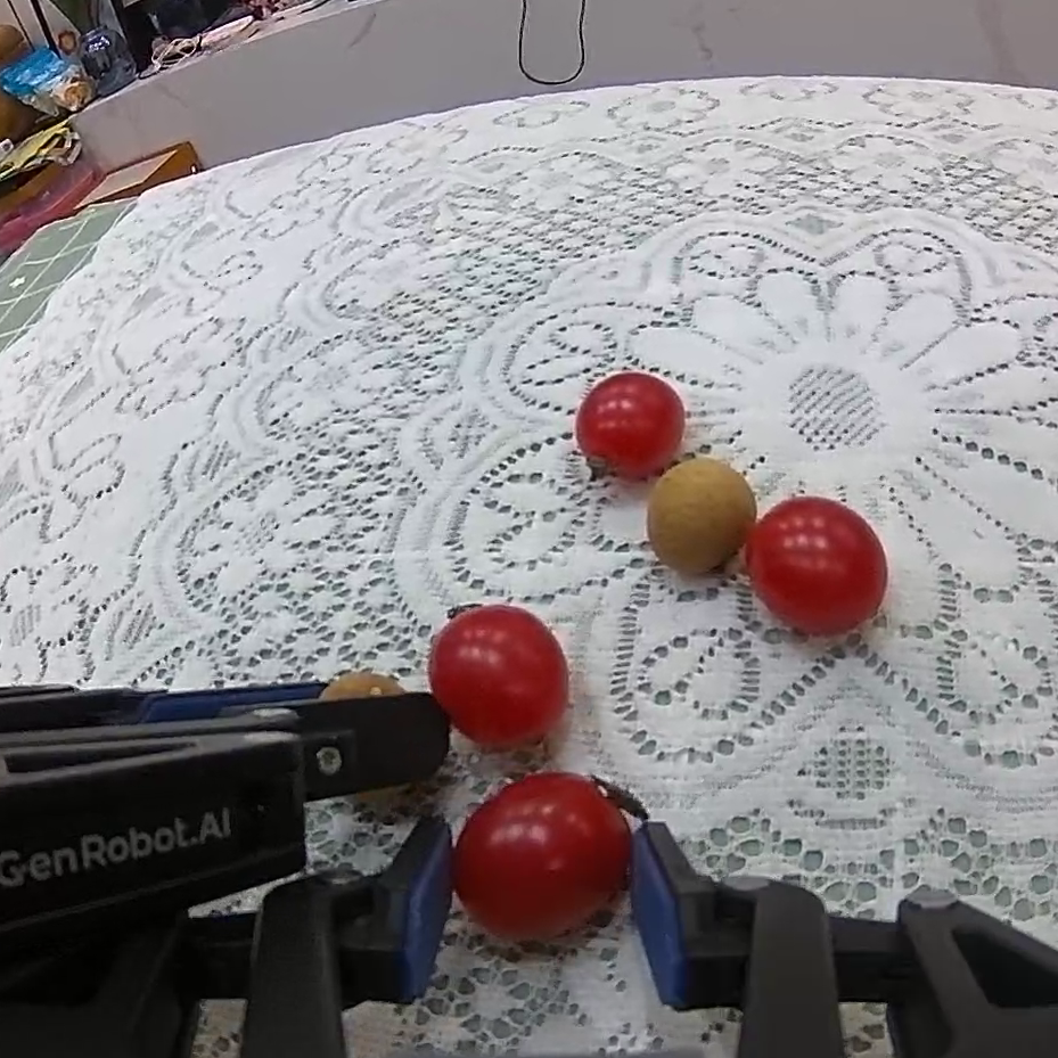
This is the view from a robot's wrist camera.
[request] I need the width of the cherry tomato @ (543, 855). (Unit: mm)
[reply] roughly 30 millimeters
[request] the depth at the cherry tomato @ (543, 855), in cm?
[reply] 13.1 centimeters from the camera.
